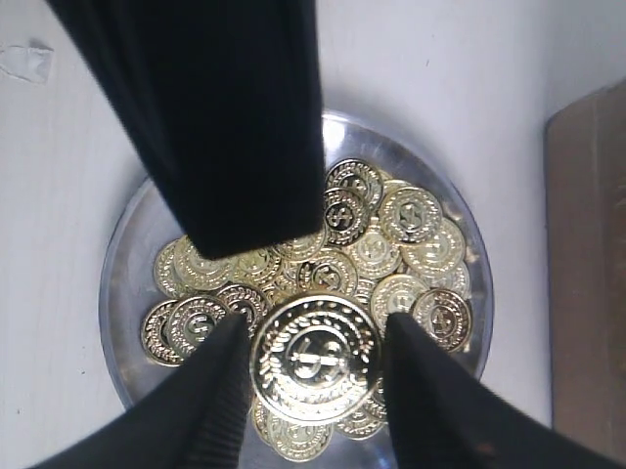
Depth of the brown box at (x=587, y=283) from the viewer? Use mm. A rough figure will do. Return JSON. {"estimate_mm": 235}
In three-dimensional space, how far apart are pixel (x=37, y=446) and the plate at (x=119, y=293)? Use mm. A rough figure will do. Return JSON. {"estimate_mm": 84}
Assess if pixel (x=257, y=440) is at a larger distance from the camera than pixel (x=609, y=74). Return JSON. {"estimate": false}
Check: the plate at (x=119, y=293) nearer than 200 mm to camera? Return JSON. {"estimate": false}
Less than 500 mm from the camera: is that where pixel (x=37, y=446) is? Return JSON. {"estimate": true}
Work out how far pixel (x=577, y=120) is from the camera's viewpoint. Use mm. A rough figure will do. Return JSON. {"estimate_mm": 246}
